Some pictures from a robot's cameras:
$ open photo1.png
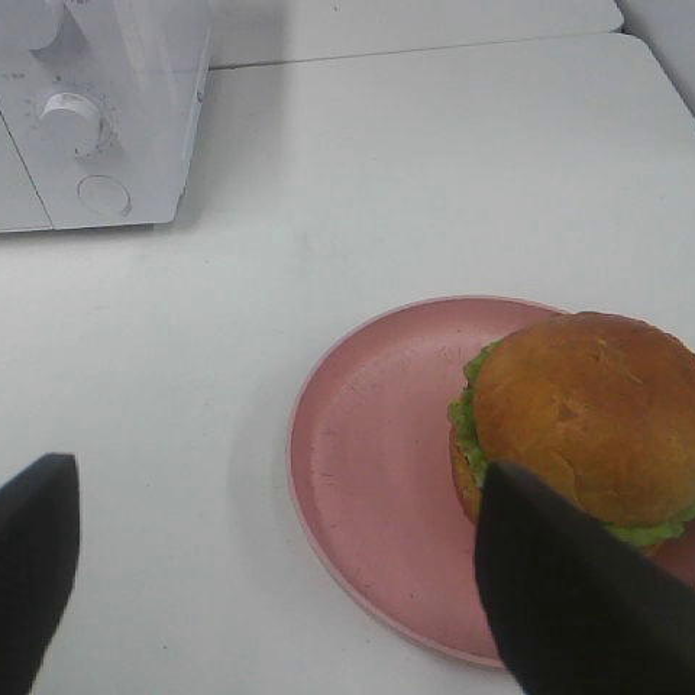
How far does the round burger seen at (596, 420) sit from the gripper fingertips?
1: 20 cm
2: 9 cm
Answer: 1
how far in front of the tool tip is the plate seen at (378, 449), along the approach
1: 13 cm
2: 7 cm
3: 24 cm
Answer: 3
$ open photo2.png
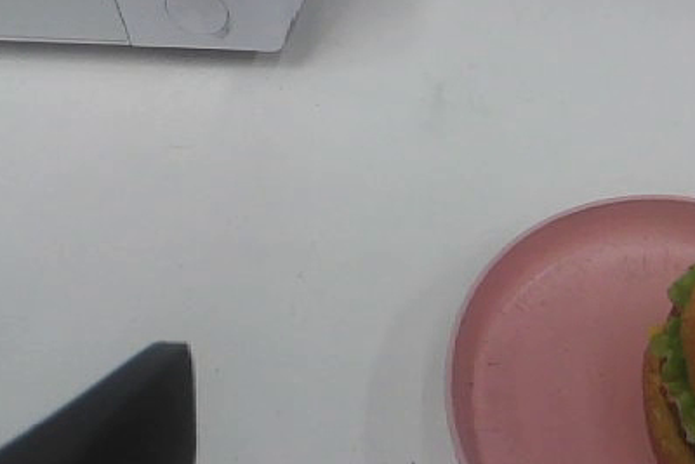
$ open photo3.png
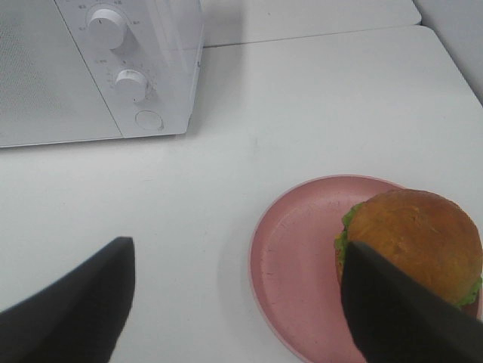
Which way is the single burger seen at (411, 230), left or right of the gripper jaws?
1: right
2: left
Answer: 1
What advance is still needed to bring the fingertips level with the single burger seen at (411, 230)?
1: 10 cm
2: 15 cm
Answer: 2
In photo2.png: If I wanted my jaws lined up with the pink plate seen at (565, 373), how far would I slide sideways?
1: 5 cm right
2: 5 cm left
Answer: 1
